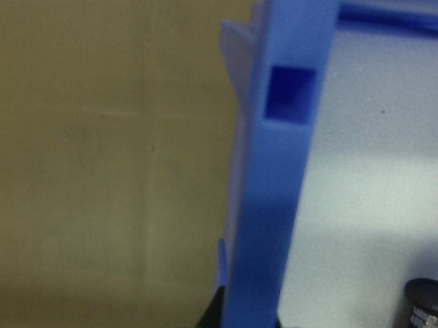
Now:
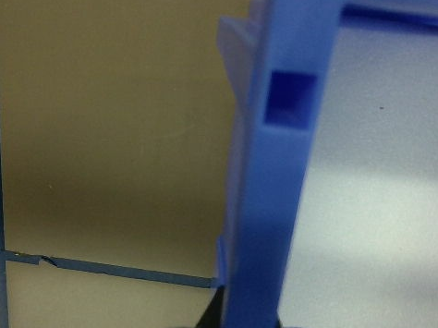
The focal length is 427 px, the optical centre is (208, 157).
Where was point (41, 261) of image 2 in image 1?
out of view
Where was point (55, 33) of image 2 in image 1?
out of view
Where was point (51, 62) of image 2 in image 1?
out of view
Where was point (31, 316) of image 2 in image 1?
out of view
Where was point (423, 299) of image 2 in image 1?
out of view
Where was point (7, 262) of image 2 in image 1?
out of view
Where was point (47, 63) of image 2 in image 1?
out of view
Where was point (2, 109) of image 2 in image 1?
out of view
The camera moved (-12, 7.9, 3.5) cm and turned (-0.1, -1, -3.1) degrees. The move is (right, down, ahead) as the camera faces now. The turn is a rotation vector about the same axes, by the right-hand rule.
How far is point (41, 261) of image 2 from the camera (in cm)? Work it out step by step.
Match in image 1: out of view, so can't triangulate
Estimated depth ≈ 36.3 cm
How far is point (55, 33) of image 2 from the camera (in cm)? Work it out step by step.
Match in image 1: out of view, so can't triangulate
Estimated depth ≈ 30.3 cm
